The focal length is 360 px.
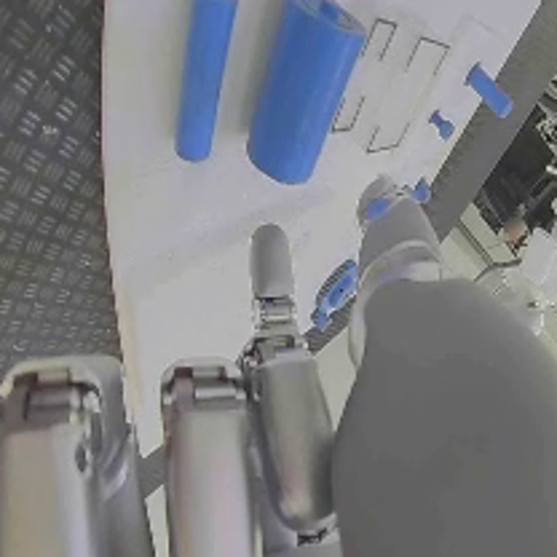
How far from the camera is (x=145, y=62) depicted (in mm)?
115

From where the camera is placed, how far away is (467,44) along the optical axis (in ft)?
0.787

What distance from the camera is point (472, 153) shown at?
0.486 m

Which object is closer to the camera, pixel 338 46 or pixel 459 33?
pixel 338 46

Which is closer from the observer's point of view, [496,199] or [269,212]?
[269,212]

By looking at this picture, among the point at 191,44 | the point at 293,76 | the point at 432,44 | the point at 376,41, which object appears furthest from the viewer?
the point at 432,44

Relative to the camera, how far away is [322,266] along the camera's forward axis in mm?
351

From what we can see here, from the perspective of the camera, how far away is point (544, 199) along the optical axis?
5.102ft

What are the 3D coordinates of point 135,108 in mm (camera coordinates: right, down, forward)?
(-53, -49, 124)

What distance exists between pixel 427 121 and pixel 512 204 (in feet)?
6.163

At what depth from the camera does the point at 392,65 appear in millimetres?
199

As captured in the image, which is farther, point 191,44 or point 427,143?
point 427,143

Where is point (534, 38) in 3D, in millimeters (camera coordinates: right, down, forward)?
(293, -247, 330)

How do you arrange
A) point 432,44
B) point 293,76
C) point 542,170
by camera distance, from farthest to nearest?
1. point 542,170
2. point 432,44
3. point 293,76

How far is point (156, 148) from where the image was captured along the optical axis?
14.1 centimetres

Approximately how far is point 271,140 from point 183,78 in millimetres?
45

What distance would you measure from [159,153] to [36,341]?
9.3 centimetres

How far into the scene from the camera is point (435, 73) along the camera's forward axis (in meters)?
0.241

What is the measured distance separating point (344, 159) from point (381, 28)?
0.295 feet

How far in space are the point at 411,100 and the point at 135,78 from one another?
20.0cm

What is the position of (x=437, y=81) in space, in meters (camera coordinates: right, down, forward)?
(0.119, -0.127, 0.250)

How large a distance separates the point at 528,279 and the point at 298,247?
0.296 m

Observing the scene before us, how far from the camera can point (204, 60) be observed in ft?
0.362
